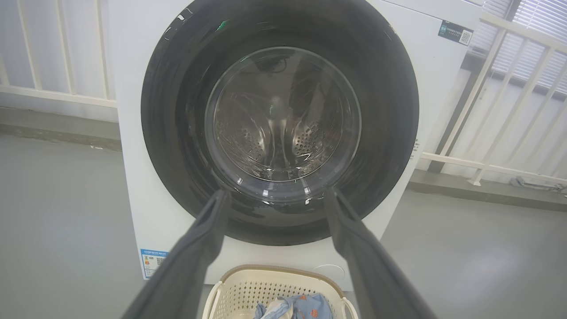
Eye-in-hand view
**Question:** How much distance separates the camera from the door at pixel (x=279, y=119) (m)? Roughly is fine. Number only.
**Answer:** 0.45

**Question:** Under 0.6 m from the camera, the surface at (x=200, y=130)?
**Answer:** Yes

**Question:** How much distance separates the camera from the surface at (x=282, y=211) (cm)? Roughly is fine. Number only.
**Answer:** 48

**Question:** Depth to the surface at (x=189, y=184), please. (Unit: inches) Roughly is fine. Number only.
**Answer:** 17

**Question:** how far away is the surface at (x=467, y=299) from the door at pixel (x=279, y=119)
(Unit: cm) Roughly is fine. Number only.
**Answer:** 89

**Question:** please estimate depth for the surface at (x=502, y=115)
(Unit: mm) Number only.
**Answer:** 1334

